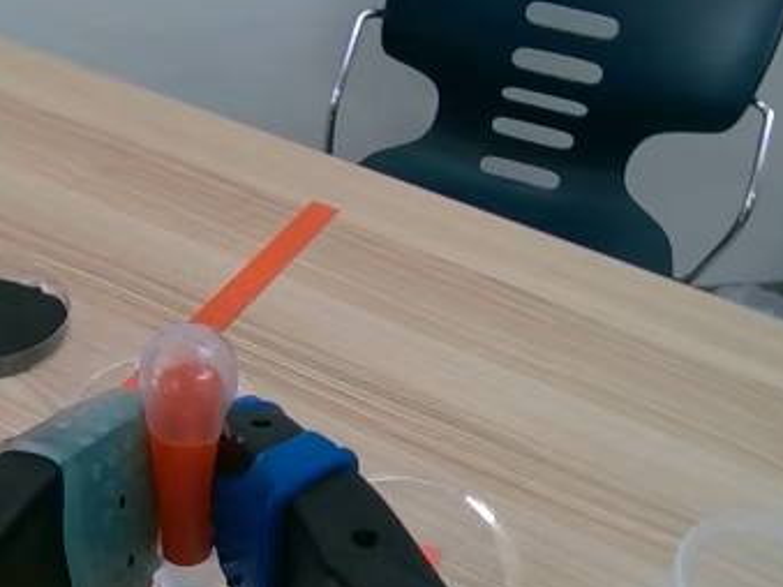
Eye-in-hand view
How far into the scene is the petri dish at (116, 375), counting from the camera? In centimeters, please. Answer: About 47 cm.
